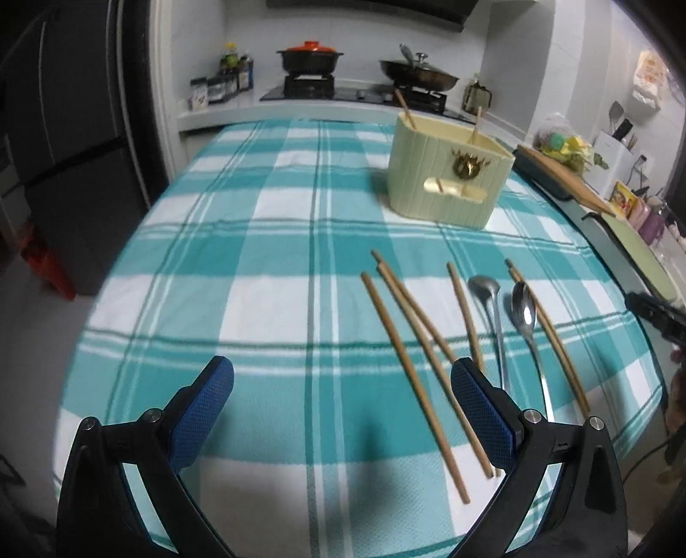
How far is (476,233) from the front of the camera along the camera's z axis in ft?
1.150

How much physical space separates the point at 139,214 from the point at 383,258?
2.946ft

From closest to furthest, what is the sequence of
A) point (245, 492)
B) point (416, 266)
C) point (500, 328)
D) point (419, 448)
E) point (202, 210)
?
1. point (245, 492)
2. point (419, 448)
3. point (500, 328)
4. point (416, 266)
5. point (202, 210)

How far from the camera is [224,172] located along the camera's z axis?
1.357 ft

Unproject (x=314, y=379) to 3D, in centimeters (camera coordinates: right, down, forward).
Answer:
(-2.0, 7.3, 19.4)

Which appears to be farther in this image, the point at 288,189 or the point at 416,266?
the point at 288,189

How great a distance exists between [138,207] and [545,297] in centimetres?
110.3

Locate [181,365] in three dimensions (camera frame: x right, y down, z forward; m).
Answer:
(-0.134, 0.068, 0.185)

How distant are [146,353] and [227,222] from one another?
193 mm

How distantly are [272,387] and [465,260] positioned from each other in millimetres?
264

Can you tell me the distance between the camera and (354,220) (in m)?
0.335

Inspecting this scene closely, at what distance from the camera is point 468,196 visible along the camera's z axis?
31.9cm

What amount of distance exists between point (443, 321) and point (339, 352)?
10.6 cm

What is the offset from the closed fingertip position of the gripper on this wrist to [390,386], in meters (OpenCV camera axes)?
(0.039, 0.045, 0.064)

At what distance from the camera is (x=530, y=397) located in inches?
7.35

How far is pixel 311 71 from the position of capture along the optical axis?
71.3 centimetres

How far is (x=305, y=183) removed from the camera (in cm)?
39.2

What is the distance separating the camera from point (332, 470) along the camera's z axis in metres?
0.147

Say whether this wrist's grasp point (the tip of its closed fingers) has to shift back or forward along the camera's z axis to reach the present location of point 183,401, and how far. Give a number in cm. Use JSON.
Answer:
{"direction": "back", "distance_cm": 5.7}

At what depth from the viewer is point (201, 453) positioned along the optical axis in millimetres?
141

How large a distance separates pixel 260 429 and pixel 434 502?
5.37 inches

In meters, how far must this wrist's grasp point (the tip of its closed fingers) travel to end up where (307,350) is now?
0.086

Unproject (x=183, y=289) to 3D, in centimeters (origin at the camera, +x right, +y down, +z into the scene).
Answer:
(-16.1, 0.5, 23.8)

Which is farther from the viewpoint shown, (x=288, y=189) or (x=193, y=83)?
(x=193, y=83)

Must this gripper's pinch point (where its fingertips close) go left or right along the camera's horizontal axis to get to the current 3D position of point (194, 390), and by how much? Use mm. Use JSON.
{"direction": "left", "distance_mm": 53}

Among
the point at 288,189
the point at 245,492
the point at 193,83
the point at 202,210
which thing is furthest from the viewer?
the point at 193,83
